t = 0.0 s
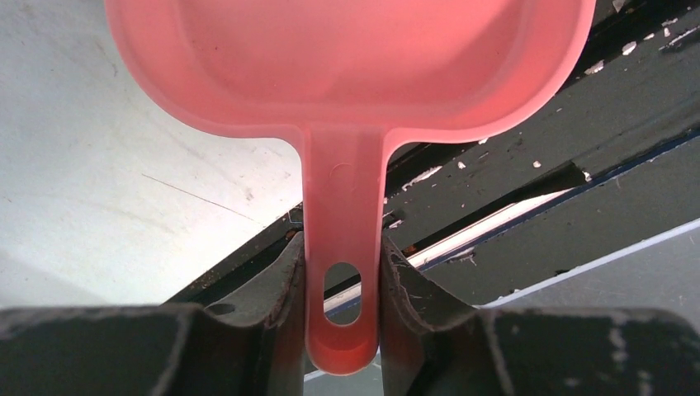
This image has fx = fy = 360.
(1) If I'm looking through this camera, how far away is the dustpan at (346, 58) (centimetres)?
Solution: ~9.8cm
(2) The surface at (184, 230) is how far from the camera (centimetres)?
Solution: ~22.9cm
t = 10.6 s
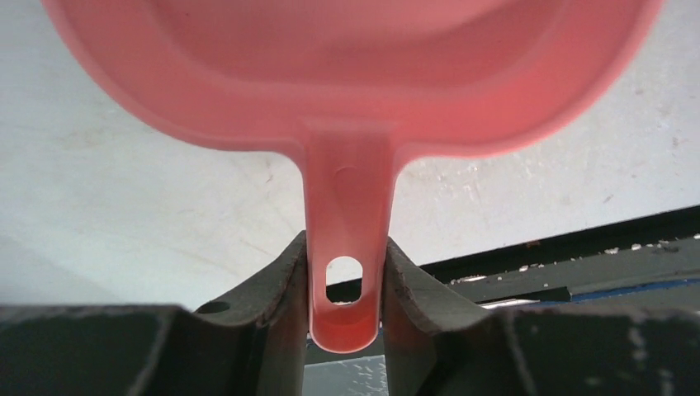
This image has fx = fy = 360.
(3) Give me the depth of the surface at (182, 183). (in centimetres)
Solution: ~18.1cm
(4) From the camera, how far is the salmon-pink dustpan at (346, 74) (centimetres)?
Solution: ~12.0cm
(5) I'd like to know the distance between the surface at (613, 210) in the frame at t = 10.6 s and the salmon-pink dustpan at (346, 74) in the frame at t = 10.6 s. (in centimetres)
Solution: ~17.5cm
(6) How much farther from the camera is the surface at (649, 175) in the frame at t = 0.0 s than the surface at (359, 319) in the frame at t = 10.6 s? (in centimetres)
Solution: 5.0cm
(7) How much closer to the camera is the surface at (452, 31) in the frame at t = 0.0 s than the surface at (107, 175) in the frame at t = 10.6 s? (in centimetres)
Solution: 8.1cm
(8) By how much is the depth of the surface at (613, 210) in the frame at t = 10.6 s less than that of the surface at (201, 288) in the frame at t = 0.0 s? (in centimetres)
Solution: 7.4cm
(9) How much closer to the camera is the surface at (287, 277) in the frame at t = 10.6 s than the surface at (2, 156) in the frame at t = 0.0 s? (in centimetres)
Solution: 10.3cm
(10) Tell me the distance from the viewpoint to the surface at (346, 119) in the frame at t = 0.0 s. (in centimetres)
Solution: ~9.3cm
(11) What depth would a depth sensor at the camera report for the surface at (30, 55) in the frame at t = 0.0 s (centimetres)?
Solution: ~16.3cm
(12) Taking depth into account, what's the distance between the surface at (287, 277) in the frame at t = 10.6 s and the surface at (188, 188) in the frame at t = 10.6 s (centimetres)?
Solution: ~11.4cm
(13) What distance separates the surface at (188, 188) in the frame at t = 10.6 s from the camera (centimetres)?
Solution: ~18.4cm
